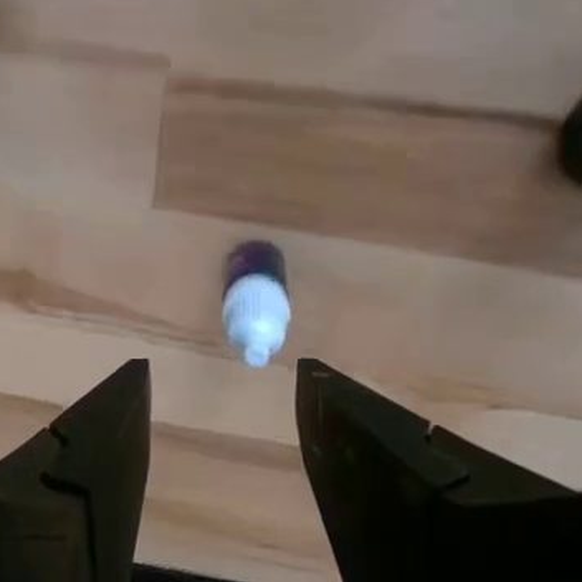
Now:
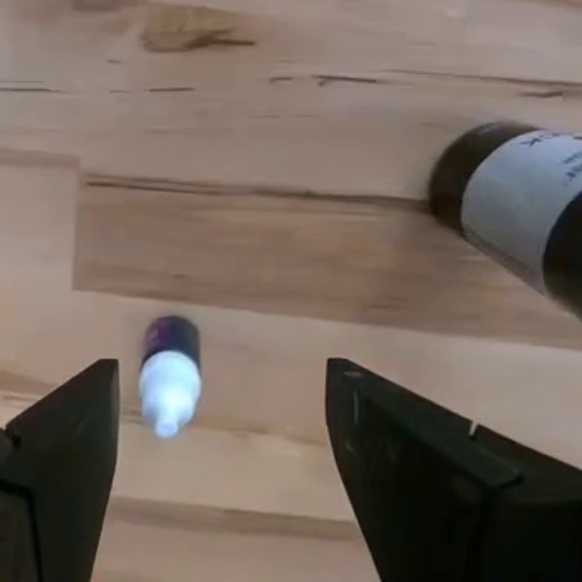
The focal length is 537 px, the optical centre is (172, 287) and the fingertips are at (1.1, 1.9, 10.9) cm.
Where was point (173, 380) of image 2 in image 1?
[260, 308]
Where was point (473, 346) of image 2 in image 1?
out of view
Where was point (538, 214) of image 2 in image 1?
out of view
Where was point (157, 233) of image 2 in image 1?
[250, 148]
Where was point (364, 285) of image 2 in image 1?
[483, 217]
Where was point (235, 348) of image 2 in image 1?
[328, 278]
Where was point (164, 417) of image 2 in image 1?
[253, 345]
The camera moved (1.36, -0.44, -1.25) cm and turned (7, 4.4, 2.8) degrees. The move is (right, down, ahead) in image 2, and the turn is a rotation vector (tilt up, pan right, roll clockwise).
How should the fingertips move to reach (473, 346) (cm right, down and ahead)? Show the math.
In image 1: out of view, so can't triangulate
Estimated depth ≈ 17.7 cm
Right of the camera = (x - centre x) * depth / focal length = (473 - 172) * 17.7 / 537 = 9.9 cm
Down from the camera = (y - centre y) * depth / focal length = (346 - 287) * 17.7 / 537 = 1.9 cm
Offset = (right, down, depth) - fingertips = (9.9, 1.9, 17.7) - (1.1, 1.9, 10.9) = (8.8, 0.0, 6.8) cm
Would closing now pinch that exact spot? no
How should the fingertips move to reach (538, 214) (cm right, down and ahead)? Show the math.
In image 1: out of view, so can't triangulate
Estimated depth ≈ 11.1 cm
Right of the camera = (x - centre x) * depth / focal length = (538 - 172) * 11.1 / 537 = 7.6 cm
Down from the camera = (y - centre y) * depth / focal length = (214 - 287) * 11.1 / 537 = -1.5 cm
Offset = (right, down, depth) - fingertips = (7.6, -1.5, 11.1) - (1.1, 1.9, 10.9) = (6.5, -3.4, 0.2) cm
Would closing now pinch that exact spot? no
